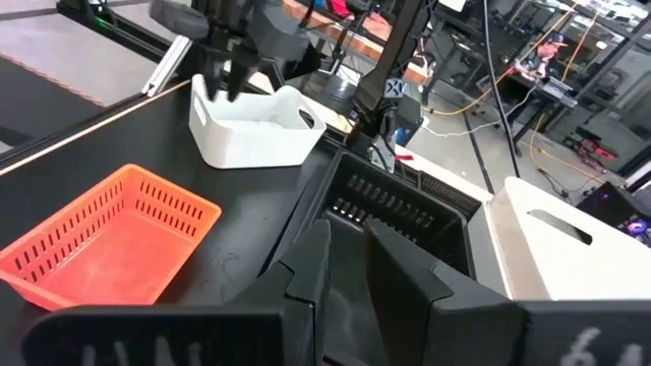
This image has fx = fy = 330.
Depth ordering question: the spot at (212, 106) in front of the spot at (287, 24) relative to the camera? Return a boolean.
false

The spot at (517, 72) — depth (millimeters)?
3481 mm

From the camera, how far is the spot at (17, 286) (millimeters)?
234 mm

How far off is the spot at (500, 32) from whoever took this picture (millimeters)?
3405 mm

